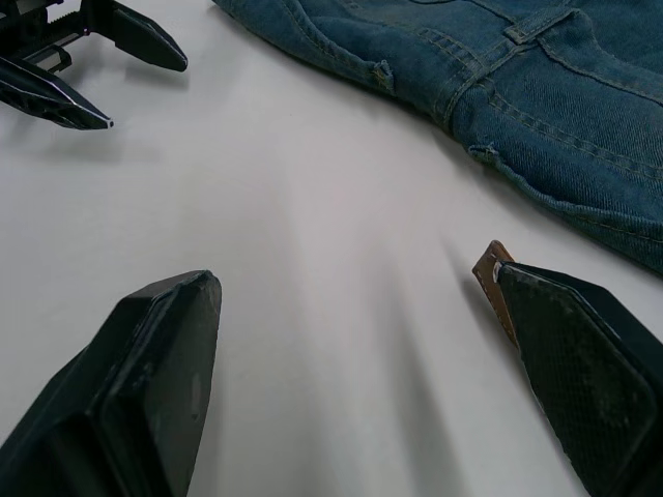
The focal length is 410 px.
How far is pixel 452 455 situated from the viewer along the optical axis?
0.133 m

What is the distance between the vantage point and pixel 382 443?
138mm

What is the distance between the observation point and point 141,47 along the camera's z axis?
0.255 m

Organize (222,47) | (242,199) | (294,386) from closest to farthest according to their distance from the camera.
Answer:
1. (294,386)
2. (242,199)
3. (222,47)

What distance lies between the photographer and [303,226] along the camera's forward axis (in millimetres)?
194

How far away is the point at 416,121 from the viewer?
0.231 m

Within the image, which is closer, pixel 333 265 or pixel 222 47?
pixel 333 265

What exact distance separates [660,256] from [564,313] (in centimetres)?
12.8

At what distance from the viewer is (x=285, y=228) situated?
19.4 centimetres

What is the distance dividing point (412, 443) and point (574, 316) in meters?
0.088

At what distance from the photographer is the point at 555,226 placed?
0.183 metres

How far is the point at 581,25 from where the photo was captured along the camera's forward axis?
238 mm

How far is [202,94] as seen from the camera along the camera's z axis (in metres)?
0.264

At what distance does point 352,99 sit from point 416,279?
0.421ft

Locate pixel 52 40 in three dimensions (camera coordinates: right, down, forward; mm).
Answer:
(-164, -120, 238)

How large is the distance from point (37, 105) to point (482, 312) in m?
0.237

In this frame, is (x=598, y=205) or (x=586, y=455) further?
(x=598, y=205)

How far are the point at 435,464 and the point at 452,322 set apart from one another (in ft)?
0.169

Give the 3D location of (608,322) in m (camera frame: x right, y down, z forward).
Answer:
(0.044, 0.013, 0.064)

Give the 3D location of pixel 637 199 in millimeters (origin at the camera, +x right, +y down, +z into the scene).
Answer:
(131, -19, 170)

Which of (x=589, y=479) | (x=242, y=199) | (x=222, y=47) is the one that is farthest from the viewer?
(x=222, y=47)

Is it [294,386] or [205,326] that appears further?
[294,386]

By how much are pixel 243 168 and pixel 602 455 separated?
0.196 meters
